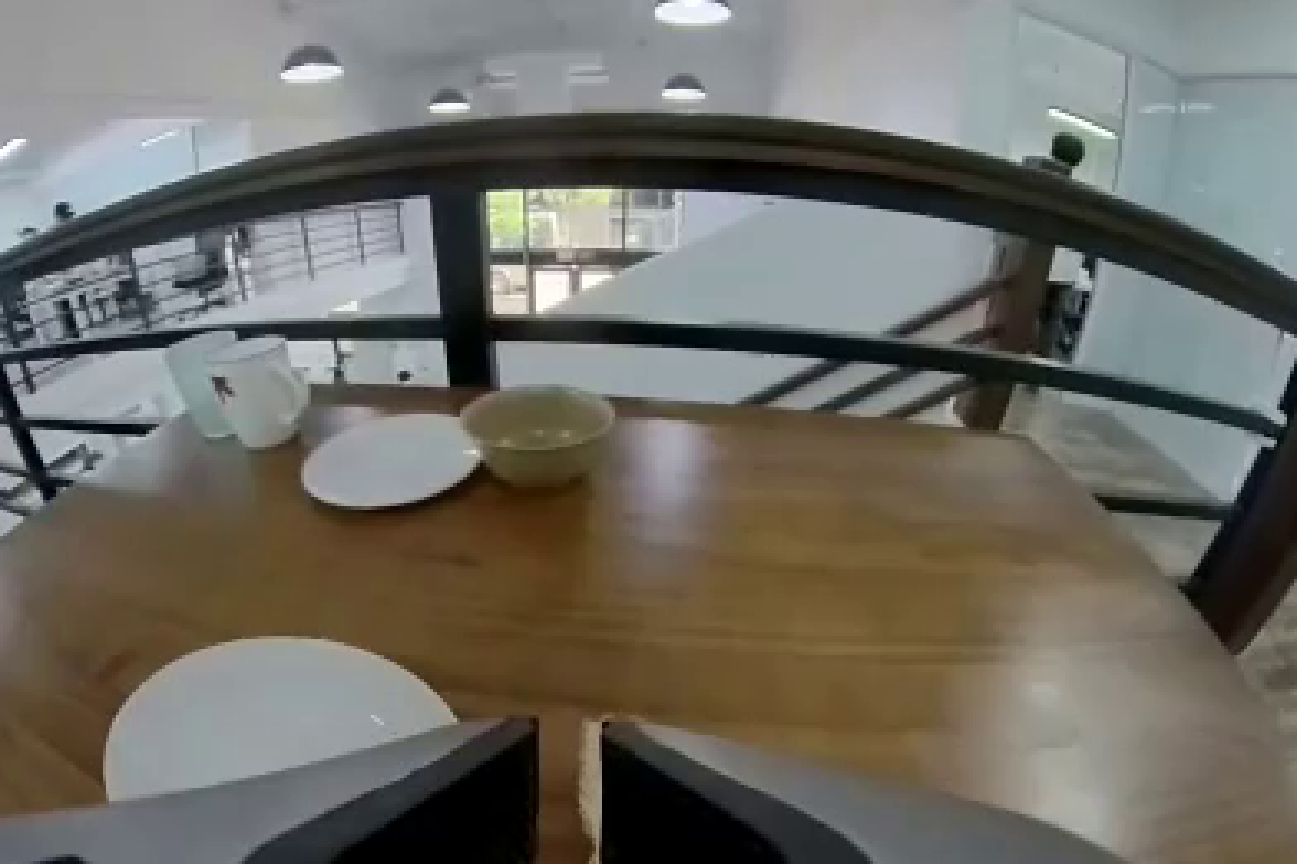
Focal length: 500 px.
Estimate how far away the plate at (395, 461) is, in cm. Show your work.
Physical size ≈ 13.9 cm
Opposite edges: (306, 483), (470, 443)
Apparent size = √((470 − 306)² + (483 − 443)²) = 169 px
Distance from the camera = focal length × physical size ÷ apparent size = 500 × 13.9 ÷ 169 = 41.1 cm
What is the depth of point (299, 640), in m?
0.234
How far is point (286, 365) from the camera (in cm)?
42.0
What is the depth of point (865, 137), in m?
0.414
